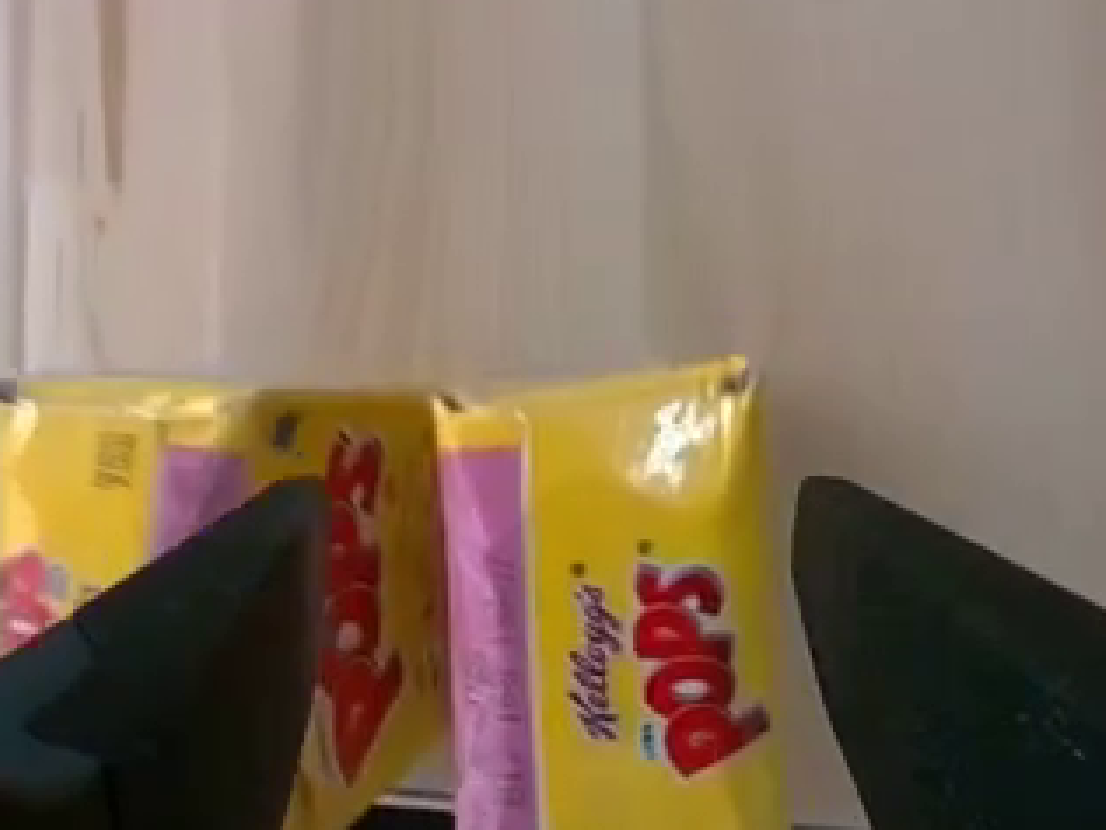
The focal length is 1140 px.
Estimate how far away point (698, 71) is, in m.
0.27
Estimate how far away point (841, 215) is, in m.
0.26
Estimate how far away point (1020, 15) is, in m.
0.25
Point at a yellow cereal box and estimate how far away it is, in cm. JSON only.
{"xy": [624, 828], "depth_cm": 13.8}
